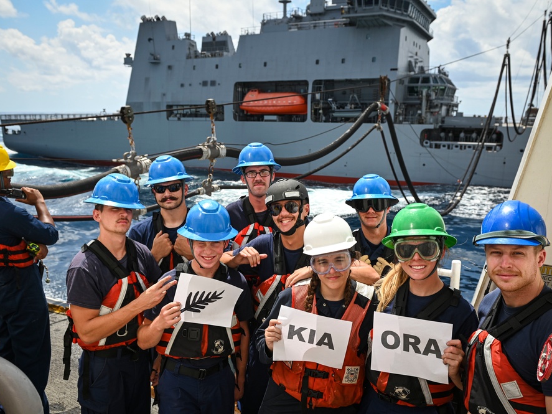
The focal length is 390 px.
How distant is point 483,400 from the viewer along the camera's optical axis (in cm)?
165

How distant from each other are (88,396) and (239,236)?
149 centimetres

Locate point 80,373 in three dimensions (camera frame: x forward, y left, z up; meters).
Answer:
(2.39, 1.19, -1.02)

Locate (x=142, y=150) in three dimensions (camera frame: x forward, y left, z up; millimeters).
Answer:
(27054, 9263, 3880)

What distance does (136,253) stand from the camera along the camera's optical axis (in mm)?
2491

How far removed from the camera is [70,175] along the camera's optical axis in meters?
25.5

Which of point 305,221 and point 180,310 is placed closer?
point 180,310

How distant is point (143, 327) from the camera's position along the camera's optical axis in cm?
231

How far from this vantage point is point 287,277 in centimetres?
239

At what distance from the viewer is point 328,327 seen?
2.05 m

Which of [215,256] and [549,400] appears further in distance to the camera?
[215,256]

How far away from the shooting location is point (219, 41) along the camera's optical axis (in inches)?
1084

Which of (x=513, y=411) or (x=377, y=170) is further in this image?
(x=377, y=170)

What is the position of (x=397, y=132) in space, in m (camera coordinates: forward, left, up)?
(20.67, -6.47, 3.96)

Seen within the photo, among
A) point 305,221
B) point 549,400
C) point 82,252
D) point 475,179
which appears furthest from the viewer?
point 475,179

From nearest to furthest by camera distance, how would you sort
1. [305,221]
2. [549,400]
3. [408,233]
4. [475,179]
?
[549,400] < [408,233] < [305,221] < [475,179]

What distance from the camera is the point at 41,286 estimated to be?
328 cm

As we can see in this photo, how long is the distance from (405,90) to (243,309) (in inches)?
854

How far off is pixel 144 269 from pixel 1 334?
1636mm

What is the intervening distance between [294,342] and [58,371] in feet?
9.11

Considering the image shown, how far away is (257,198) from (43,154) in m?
32.4

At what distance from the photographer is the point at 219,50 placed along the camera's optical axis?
2774 cm

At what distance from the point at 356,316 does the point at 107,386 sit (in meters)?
1.58
